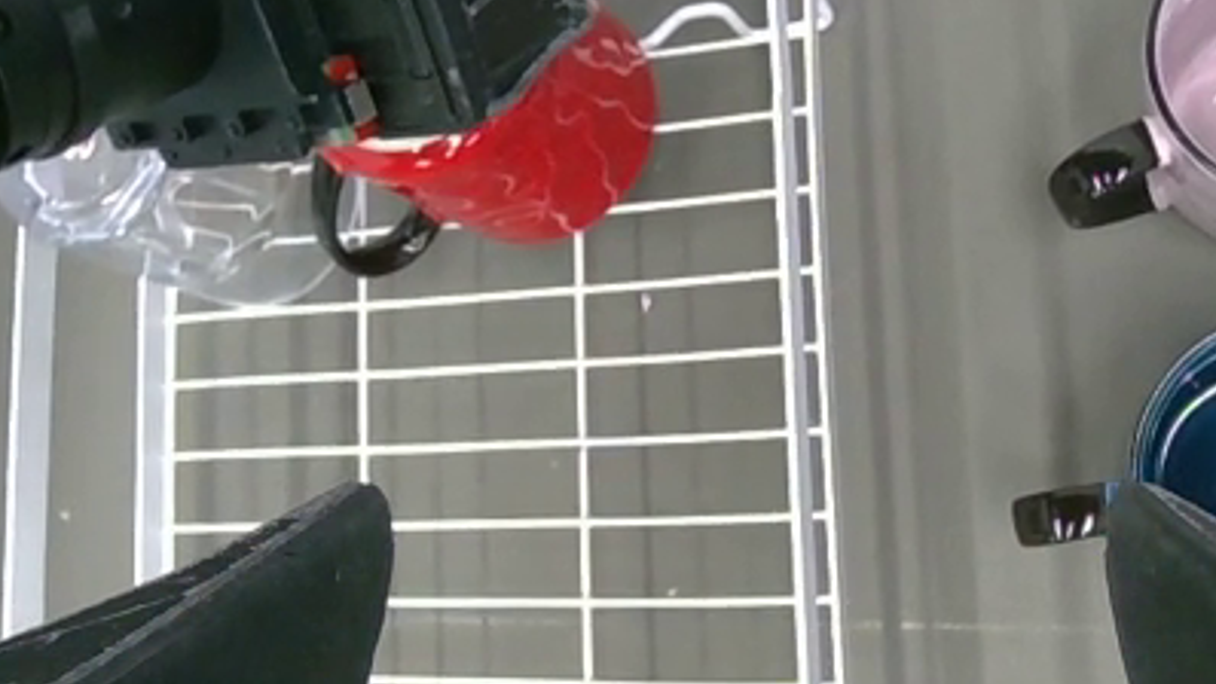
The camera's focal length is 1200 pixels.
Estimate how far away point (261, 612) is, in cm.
11.1
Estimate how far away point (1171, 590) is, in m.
0.127
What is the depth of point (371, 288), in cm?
47.9
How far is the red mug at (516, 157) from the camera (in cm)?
37.0
